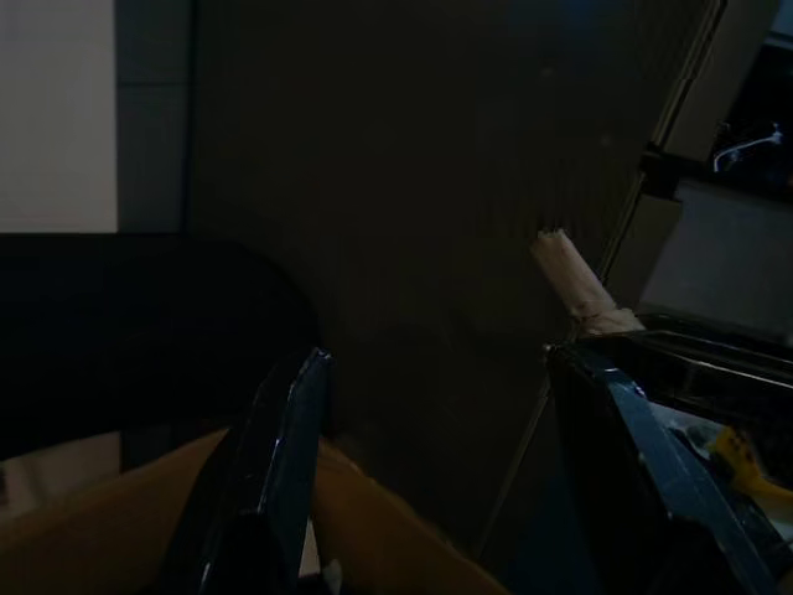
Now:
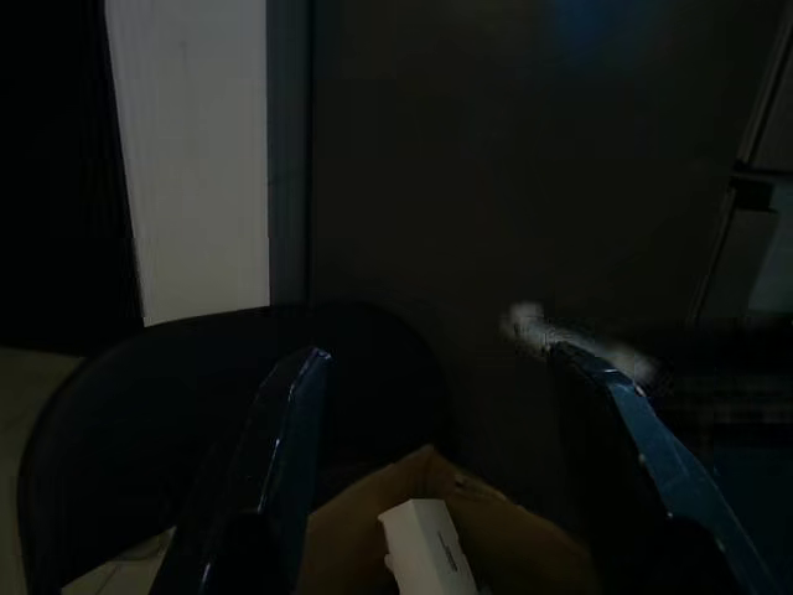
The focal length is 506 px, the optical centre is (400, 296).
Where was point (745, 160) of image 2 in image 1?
[657, 143]
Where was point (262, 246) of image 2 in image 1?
[115, 157]
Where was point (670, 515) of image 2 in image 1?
on the gripper
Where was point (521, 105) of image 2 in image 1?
[434, 45]
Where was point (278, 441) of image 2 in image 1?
on the gripper
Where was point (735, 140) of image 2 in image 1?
[650, 120]
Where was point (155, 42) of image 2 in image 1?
out of view
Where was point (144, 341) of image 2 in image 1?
out of view
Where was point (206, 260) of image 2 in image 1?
[46, 165]
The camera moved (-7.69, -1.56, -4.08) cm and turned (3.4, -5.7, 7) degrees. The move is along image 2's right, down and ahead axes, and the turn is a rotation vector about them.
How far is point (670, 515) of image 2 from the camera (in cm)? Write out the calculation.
In image 1: it moves with the camera, so can't triangulate
Depth ≈ 6.5 cm
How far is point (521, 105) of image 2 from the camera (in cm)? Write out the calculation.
In image 1: (434, 45)
Lens distortion: small
With the camera's turn undone = (434, 45) rotated by (-3.4, 5.7, -7) degrees = (455, 74)
Disparity in x = 455 - 521 = -66 px
Pixels from centre = 455 - 400 = 55 px
Depth = (focal length · move right - pixels from centre · move ahead) / disparity = (506 · (-7.69) - 55 · (-4.08)) / (-66) = (-3891.14 - (-224.4)) / (-66) = -3666.74 / (-66) = 55.6 cm
